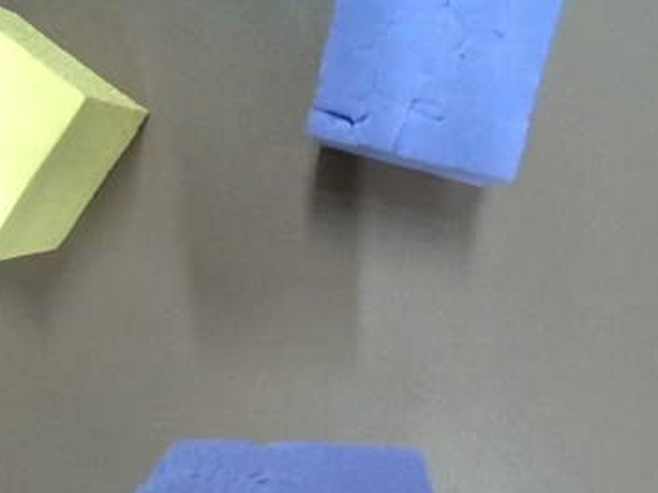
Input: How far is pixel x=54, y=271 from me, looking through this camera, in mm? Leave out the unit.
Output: 280
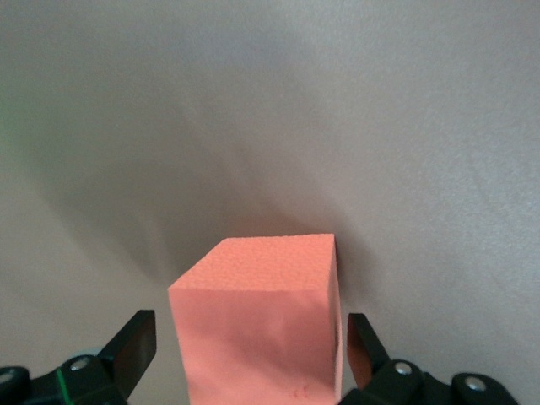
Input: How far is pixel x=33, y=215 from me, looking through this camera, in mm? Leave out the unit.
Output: 203
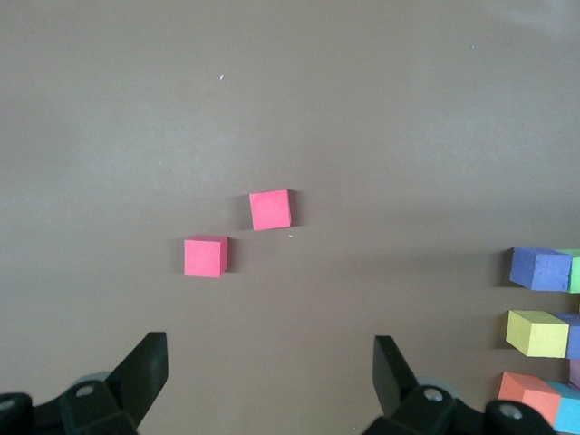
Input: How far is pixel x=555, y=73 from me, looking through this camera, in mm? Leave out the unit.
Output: 587
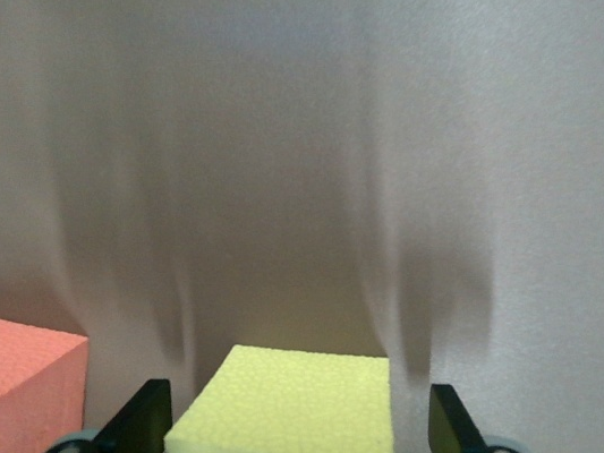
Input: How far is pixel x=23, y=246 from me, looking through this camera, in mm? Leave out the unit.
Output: 178
